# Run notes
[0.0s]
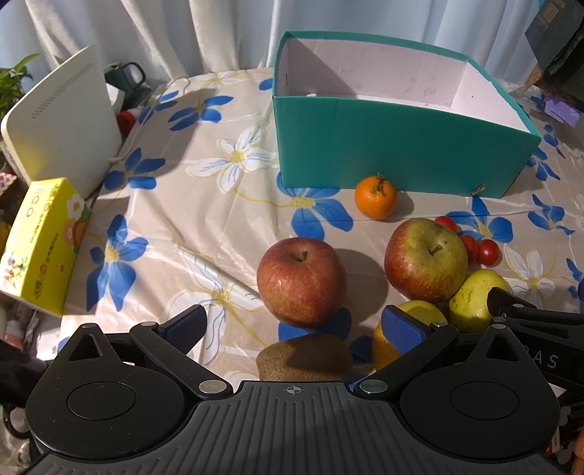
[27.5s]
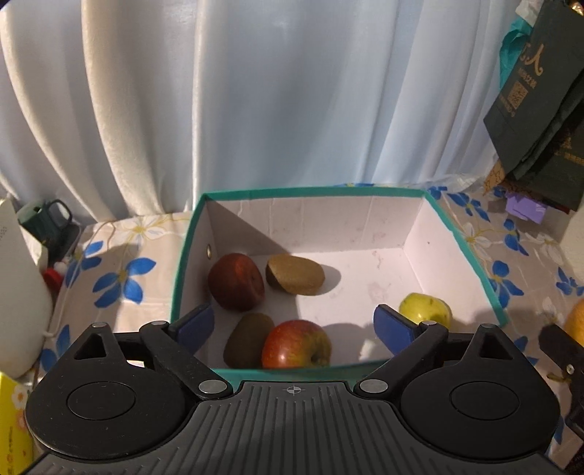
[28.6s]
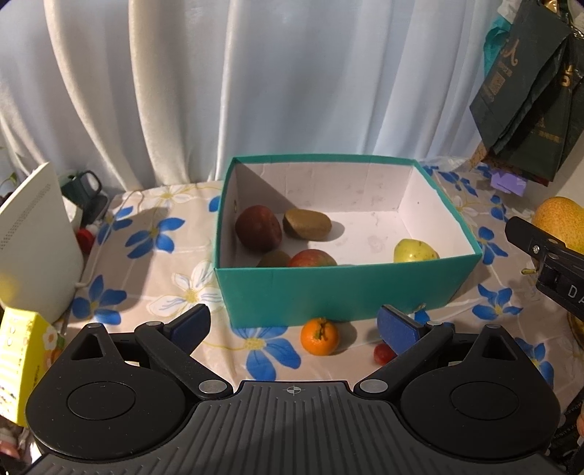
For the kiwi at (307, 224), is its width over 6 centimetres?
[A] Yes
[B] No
[B]
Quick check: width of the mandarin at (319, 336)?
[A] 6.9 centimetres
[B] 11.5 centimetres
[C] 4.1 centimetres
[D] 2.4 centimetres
[C]
